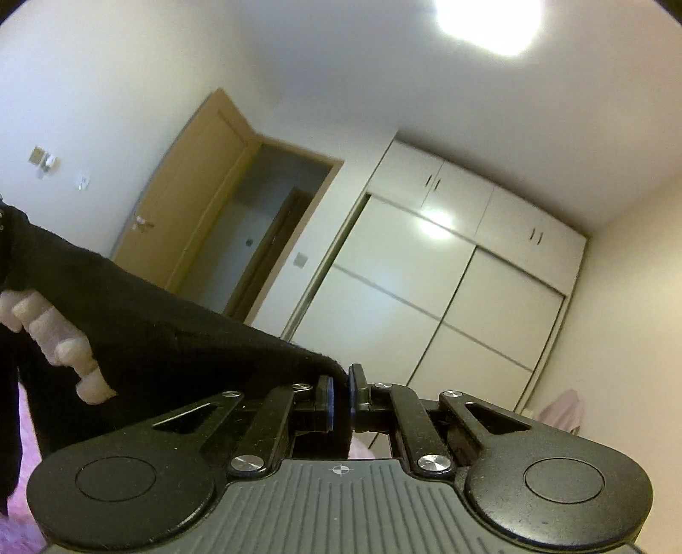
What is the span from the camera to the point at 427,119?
2.204 metres

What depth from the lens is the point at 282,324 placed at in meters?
2.360

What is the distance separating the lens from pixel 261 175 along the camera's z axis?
125.15 inches

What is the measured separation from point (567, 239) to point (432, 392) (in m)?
1.712

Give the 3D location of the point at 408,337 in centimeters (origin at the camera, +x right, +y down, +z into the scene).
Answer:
(50.8, 31.2, 224.0)

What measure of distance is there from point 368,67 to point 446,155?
101.1 cm

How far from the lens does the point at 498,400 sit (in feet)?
6.706

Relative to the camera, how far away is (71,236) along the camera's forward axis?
1.452 meters

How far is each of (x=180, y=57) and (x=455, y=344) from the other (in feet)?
9.361

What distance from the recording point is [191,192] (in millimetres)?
2259

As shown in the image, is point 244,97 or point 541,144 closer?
point 541,144

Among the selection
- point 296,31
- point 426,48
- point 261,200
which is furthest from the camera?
point 261,200

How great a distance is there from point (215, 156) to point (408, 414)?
271.7cm

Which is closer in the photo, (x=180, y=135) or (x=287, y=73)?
(x=180, y=135)

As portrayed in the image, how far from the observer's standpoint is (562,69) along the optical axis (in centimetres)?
113.2

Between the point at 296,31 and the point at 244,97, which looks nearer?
the point at 296,31

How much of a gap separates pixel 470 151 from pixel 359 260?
130.3 cm

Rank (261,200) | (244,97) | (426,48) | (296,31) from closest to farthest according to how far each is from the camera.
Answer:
1. (426,48)
2. (296,31)
3. (244,97)
4. (261,200)

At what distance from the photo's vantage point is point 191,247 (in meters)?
2.537

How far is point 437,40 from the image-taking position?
4.788ft

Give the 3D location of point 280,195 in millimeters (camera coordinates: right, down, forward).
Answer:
(-599, -1032, 3227)

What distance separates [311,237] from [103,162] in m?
1.651

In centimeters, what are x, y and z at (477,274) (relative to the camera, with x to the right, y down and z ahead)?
(105.2, -14.6, 226.2)
